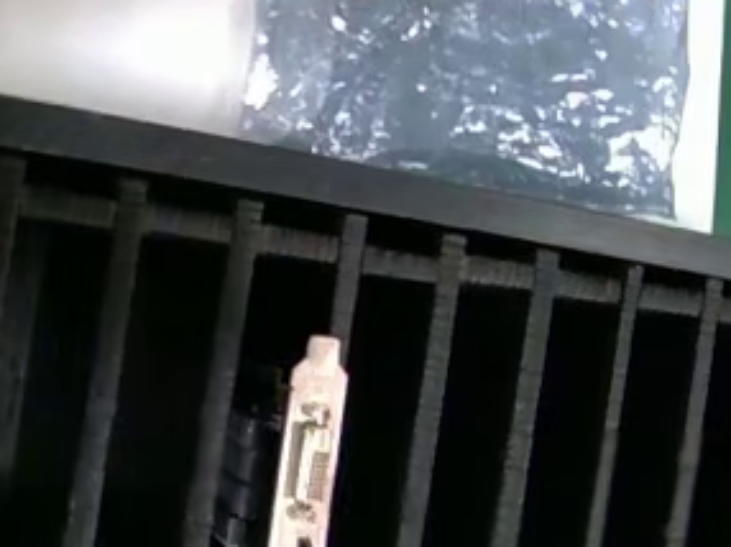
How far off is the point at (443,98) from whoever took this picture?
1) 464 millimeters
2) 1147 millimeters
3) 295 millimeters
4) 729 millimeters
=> 1
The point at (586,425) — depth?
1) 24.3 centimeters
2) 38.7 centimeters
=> 2
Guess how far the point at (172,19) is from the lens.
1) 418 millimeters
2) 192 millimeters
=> 1
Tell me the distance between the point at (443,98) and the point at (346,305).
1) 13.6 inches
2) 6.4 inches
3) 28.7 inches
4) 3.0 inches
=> 2
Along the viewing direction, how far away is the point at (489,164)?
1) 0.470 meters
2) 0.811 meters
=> 1
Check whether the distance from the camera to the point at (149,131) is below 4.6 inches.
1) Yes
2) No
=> 2
